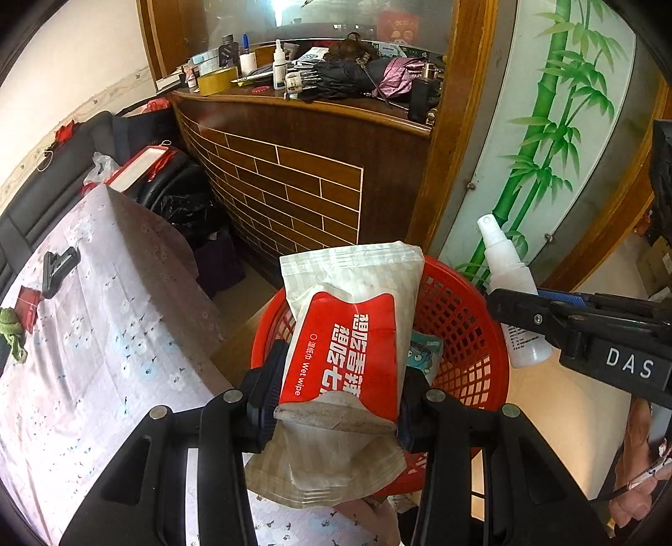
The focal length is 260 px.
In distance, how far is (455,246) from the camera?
554 mm

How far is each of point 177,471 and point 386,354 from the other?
80mm

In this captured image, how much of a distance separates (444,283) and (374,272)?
0.139 meters

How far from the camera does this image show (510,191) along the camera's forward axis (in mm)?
367

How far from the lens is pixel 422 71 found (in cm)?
23.9

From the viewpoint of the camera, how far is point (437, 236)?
1.450ft

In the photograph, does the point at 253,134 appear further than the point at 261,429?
Yes

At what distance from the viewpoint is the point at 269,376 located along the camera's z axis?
84mm

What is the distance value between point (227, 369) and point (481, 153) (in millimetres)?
540

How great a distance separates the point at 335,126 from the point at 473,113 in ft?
0.709

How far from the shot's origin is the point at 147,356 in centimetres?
20.5

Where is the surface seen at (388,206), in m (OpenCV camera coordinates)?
(0.096, -0.129, 0.440)

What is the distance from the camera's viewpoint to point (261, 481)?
2.58 inches

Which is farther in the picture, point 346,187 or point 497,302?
point 346,187

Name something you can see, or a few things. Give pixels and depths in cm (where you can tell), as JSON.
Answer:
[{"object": "cloth-covered desk", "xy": [105, 336]}, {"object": "wet-wipe pack", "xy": [348, 336], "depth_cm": 9.6}, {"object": "red mesh basket", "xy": [462, 318]}]

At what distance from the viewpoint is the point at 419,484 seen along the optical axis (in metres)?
0.123

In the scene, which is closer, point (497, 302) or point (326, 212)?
point (497, 302)

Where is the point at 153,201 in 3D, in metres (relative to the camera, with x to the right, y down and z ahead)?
(-0.685, -0.293, 0.771)
